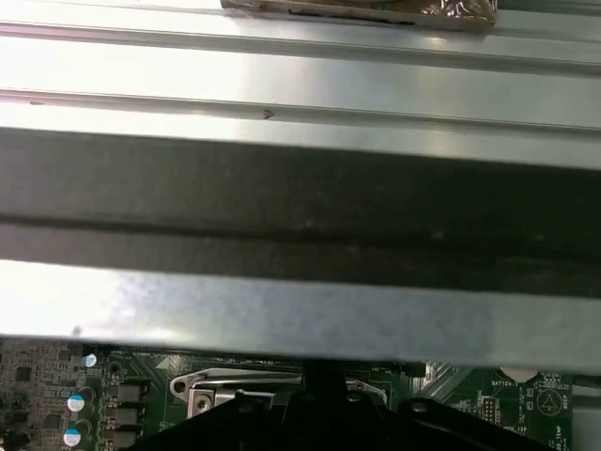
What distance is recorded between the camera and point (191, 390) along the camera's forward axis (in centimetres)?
17.1

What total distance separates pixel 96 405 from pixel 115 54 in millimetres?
188

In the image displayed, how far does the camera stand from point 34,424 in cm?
17.3

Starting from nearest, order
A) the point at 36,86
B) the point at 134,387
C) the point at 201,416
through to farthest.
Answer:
1. the point at 201,416
2. the point at 134,387
3. the point at 36,86

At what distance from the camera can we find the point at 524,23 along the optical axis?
21.9 centimetres

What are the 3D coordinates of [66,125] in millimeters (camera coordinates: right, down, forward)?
(-133, -60, 211)

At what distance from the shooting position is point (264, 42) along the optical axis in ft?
0.709

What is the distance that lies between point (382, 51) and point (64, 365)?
0.238 meters

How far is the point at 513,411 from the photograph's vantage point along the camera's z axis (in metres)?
0.178

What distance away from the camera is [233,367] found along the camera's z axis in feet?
0.579

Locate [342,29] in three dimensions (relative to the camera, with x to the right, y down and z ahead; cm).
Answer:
(2.6, -11.7, 21.7)

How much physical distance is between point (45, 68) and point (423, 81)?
0.219m

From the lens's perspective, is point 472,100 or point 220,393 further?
point 472,100

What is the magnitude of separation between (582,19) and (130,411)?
1.068 feet

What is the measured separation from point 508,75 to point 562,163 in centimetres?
6.1

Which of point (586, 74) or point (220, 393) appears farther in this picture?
point (586, 74)

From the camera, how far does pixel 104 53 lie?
21.3cm

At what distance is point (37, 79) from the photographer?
21.1 centimetres

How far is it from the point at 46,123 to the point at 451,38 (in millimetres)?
240

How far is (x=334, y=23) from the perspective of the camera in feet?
0.713

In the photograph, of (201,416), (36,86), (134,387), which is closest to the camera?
(201,416)

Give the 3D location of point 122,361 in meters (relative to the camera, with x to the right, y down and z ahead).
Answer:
(-0.084, 0.063, 0.176)
